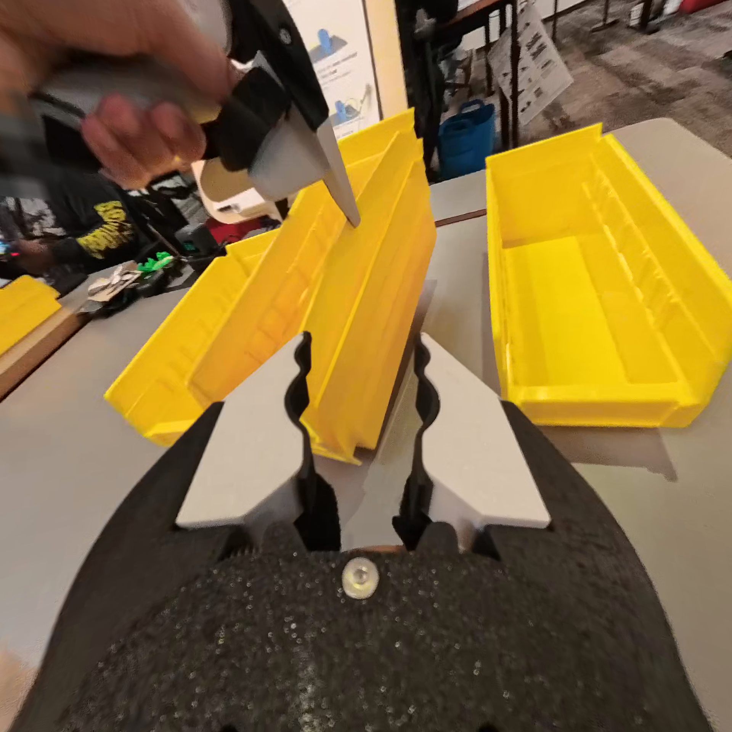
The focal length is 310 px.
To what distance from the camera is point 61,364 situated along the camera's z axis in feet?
2.172

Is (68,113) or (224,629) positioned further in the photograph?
(68,113)

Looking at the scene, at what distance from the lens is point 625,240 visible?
241 mm

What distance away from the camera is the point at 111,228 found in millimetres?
1107

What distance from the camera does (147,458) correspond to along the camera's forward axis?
0.368 metres

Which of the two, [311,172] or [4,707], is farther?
[4,707]

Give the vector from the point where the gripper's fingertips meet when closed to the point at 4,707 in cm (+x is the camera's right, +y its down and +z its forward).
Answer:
(-29.6, 29.4, 9.9)

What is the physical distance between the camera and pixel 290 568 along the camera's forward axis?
5.1 centimetres

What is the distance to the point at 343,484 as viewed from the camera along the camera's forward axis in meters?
0.260

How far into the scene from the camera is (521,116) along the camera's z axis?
71.83 inches

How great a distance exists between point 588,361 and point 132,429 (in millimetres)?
534

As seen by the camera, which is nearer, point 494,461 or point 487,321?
point 494,461

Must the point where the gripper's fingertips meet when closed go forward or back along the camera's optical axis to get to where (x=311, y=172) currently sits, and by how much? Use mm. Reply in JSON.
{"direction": "forward", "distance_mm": 36}

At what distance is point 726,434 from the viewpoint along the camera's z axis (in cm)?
19.2

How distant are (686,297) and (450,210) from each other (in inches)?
16.09

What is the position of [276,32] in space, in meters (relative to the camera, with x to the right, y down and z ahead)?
(-0.041, -0.155, 0.143)

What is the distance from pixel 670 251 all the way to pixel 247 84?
254 mm

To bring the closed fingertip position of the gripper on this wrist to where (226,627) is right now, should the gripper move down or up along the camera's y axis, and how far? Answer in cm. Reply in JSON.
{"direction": "down", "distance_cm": 5.3}

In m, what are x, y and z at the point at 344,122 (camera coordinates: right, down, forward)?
(-0.028, -0.314, 0.395)

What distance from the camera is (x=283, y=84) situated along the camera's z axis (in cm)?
16.0

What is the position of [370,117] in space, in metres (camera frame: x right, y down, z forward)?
(0.005, -0.311, 0.385)

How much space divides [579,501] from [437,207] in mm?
563

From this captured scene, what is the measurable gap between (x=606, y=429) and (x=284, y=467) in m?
0.240

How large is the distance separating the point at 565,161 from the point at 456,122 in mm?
2075

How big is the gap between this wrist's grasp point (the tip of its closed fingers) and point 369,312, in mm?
66

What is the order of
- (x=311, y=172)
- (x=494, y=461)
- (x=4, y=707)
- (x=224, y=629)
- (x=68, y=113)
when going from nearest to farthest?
(x=224, y=629) < (x=494, y=461) < (x=68, y=113) < (x=311, y=172) < (x=4, y=707)

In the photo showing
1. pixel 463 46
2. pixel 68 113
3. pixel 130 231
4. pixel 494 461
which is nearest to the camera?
pixel 494 461
